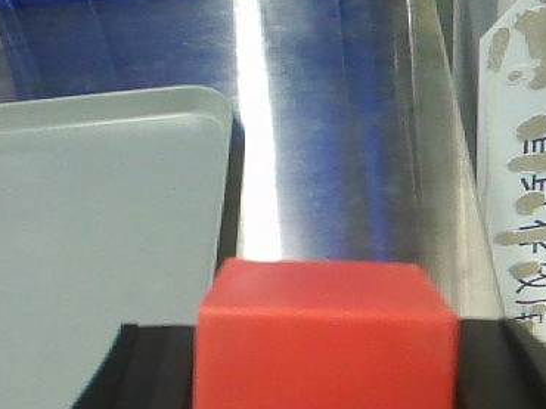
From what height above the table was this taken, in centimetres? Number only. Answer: 28.5
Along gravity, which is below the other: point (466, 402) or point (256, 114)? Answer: point (256, 114)
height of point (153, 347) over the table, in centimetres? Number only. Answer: 19.5
